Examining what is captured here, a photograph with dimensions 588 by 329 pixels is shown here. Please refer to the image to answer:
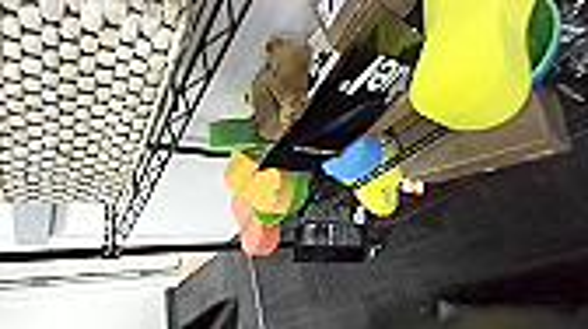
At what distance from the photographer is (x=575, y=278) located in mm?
781

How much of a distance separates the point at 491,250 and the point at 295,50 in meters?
0.850

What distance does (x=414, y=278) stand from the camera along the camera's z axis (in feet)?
3.725

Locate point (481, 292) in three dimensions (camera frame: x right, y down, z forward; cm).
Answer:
(61.3, 39.2, 95.2)

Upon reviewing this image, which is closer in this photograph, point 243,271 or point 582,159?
point 582,159

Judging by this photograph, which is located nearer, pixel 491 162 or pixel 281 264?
pixel 491 162

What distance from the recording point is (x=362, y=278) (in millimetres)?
1337

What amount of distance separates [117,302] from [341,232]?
298.6 centimetres

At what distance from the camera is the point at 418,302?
111.1cm

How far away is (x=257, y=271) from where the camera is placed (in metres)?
2.054

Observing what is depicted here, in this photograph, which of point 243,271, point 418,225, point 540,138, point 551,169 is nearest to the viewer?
point 540,138

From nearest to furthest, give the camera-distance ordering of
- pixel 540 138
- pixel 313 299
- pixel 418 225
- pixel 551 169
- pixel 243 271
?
pixel 540 138 → pixel 551 169 → pixel 418 225 → pixel 313 299 → pixel 243 271

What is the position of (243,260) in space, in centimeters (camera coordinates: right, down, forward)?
(-30.6, 67.3, 219.9)

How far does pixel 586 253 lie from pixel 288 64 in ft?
2.877

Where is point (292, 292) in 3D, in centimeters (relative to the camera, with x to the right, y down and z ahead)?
(3.7, 70.7, 172.7)

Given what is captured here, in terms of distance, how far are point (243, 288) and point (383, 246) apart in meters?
1.272

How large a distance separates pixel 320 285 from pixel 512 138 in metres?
1.174

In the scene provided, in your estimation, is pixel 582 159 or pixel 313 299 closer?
pixel 582 159

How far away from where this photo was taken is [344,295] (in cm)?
140.8

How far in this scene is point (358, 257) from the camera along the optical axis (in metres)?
1.058

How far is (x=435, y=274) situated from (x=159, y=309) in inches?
126.70

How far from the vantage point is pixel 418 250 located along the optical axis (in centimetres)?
113.5

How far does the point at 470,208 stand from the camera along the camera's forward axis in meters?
0.996
